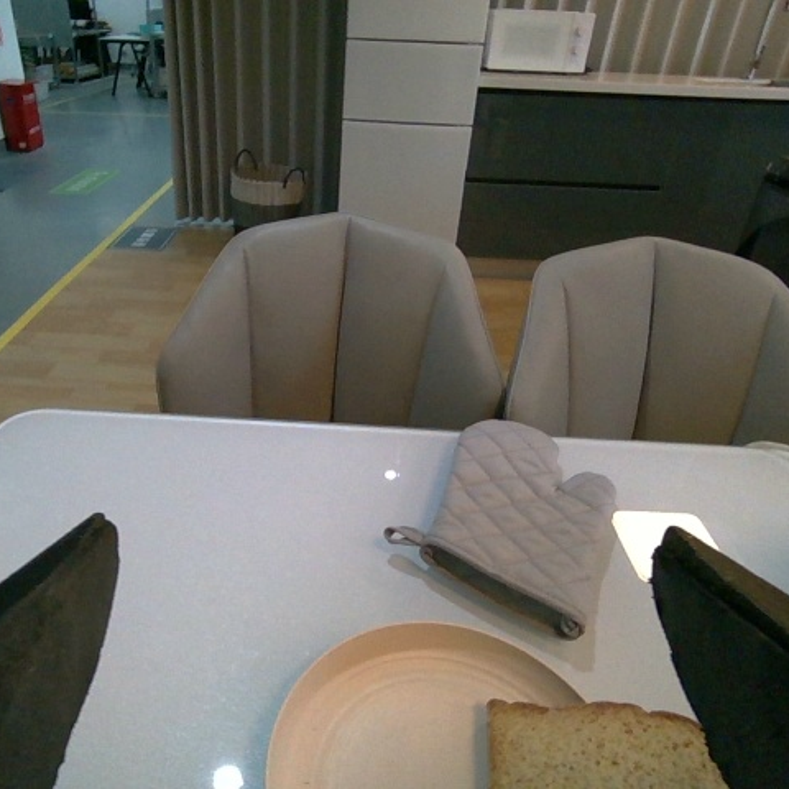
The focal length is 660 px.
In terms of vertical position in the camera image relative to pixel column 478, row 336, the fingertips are further down.
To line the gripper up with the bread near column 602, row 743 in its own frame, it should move 17 centimeters right and 33 centimeters down.
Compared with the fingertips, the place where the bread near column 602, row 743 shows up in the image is lower.
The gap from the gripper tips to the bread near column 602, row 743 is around 41 centimeters.
